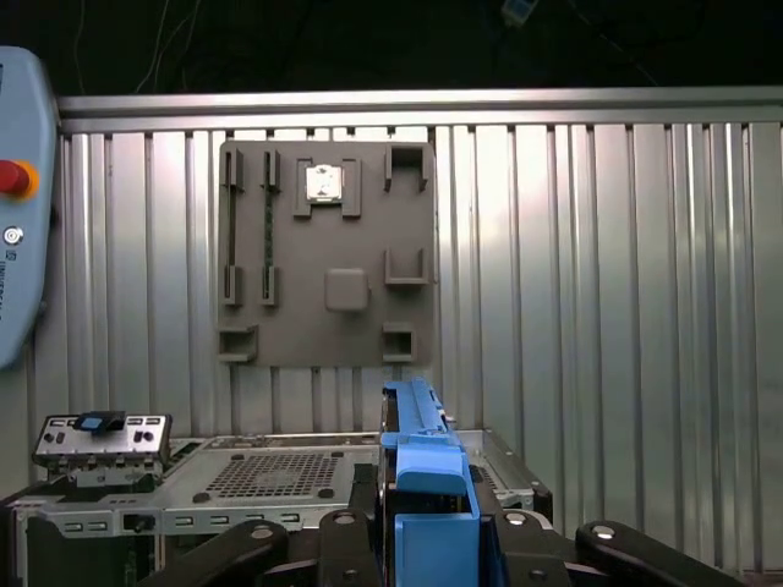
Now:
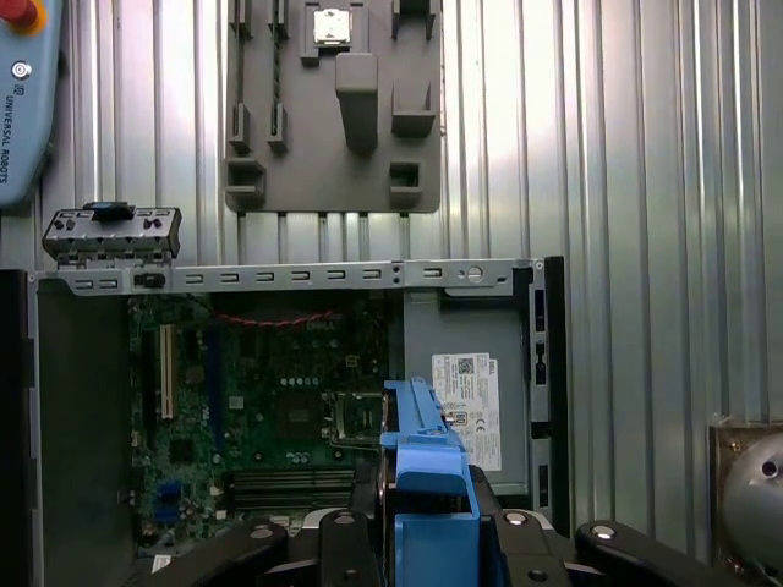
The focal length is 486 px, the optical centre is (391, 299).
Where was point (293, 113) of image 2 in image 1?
[284, 267]
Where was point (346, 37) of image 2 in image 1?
[338, 194]
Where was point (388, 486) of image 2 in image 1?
on the gripper
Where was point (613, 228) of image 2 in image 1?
[606, 378]
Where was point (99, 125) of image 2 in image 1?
[91, 276]
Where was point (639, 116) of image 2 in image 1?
[633, 265]
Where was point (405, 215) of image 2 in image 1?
[398, 367]
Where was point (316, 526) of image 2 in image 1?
on the gripper
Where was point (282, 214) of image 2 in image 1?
[274, 369]
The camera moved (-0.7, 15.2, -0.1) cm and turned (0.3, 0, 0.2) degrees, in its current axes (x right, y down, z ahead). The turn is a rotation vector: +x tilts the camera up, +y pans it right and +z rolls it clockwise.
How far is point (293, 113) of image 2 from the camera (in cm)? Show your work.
In image 1: (284, 267)
Lens distortion: small
Without the rotation = (284, 267) rotated by (-0.3, 0, -0.2) degrees = (284, 270)
Disparity in y = 270 - 113 = 157 px
Pixels from centre = 270 - 299 = -29 px
Depth = (focal length · move down - pixels from centre · move ahead) / disparity = (486 · 15.2 - (-29) · (-0.1)) / 157 = (7387.2 - 2.9) / 157 = 7384.3 / 157 = 47.0 cm
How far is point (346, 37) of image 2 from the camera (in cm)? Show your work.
In image 1: (338, 194)
Lens distortion: small
Without the rotation = (338, 194) rotated by (-0.3, 0, -0.2) degrees = (338, 197)
Disparity in y = 197 - 37 = 160 px
Pixels from centre = 197 - 299 = -102 px
Depth = (focal length · move down - pixels from centre · move ahead) / disparity = (486 · 15.2 - (-102) · (-0.1)) / 160 = (7387.2 - 10.2) / 160 = 7377 / 160 = 46.1 cm
